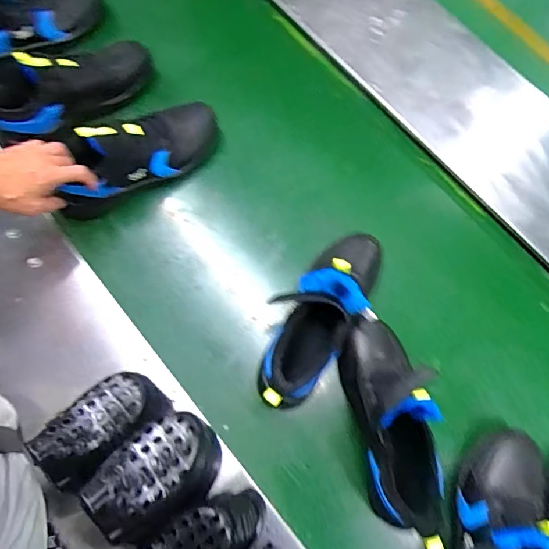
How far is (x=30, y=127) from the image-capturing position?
70.8cm

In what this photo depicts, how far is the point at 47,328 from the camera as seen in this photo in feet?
2.418

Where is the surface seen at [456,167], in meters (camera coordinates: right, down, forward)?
(0.328, -0.192, 0.791)

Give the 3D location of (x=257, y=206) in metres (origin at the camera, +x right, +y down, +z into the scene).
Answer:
(-0.029, -0.117, 0.750)

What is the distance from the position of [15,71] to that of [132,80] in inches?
7.55

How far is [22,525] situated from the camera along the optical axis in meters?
0.487

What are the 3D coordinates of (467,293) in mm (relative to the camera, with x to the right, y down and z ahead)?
(325, 33, 740)

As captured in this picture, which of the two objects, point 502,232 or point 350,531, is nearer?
point 350,531

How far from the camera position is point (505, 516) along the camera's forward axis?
0.566m

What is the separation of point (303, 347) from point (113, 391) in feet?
0.825

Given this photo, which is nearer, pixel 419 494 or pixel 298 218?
pixel 419 494

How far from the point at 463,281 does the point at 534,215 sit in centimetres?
16.2

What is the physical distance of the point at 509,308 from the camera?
2.427ft

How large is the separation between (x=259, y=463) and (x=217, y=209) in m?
0.412

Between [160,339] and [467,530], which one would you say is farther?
[160,339]

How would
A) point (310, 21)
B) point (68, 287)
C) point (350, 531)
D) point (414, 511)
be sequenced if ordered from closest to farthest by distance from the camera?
point (414, 511), point (350, 531), point (68, 287), point (310, 21)

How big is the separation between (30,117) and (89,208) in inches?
6.40

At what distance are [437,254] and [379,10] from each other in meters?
0.474

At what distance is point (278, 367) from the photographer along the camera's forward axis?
571mm

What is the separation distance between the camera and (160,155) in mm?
709

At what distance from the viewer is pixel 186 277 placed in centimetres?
71.5

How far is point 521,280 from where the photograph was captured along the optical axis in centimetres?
73.3

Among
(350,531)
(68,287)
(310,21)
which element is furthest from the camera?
(310,21)
